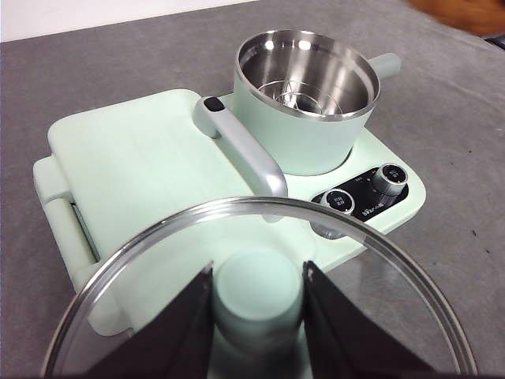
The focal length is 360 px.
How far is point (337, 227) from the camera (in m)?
0.189
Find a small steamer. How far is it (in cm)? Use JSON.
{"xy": [307, 75], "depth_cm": 44.8}
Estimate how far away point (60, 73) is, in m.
0.535
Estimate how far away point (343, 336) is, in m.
0.078
